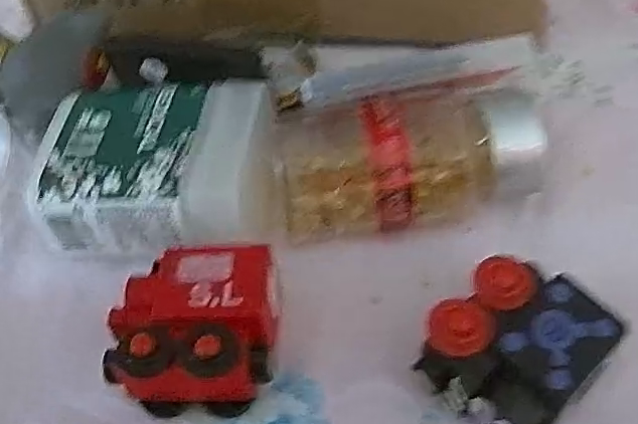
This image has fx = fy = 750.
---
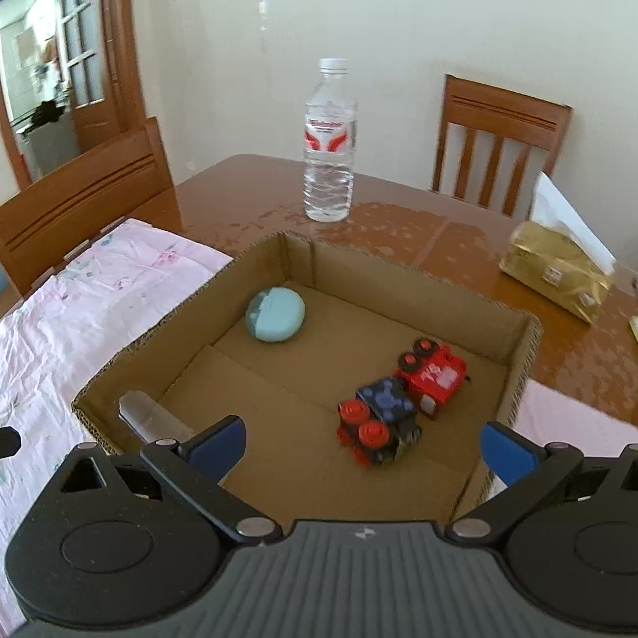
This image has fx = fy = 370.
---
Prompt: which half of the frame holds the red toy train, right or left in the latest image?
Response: Right

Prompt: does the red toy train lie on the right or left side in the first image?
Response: Left

